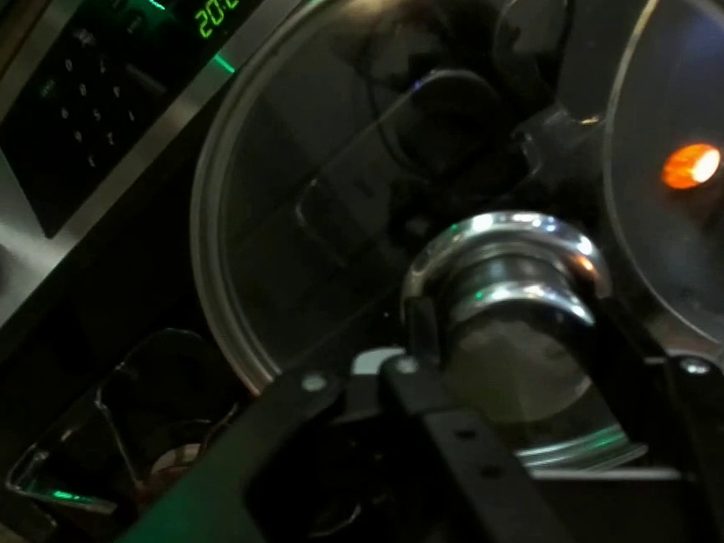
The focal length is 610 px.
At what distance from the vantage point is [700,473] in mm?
85

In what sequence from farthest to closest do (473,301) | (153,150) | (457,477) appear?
(153,150) > (473,301) > (457,477)

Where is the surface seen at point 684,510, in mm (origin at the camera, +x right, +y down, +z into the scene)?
(47, 35, 87)

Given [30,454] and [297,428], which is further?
[30,454]

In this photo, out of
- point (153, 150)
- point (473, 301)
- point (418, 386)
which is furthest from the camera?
point (153, 150)

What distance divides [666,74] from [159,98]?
0.877ft

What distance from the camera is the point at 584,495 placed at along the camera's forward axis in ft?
0.30

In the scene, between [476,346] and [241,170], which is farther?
[241,170]

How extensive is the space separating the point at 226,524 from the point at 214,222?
0.12m

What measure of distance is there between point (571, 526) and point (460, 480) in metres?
0.02

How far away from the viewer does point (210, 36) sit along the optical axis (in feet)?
1.07

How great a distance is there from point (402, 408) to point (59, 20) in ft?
1.19

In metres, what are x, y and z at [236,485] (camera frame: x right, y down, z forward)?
(-0.018, 0.032, 0.092)

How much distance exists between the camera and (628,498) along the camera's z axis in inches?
3.56

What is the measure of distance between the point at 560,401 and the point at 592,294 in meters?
0.03

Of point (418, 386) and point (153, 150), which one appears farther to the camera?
point (153, 150)

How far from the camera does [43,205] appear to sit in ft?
1.28

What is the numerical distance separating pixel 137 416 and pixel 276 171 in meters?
0.30

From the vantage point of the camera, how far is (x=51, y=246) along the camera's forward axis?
1.281 feet

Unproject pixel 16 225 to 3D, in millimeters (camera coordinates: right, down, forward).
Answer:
(-218, -29, 404)

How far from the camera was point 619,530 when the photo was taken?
0.08 m

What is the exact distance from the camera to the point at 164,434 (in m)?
0.43

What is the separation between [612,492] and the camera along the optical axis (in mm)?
92
